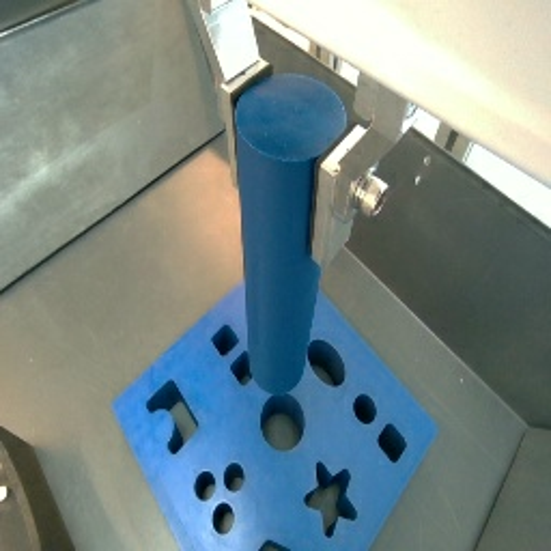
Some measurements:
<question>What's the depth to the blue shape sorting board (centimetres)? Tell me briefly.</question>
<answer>Close to 30.6 centimeters.</answer>
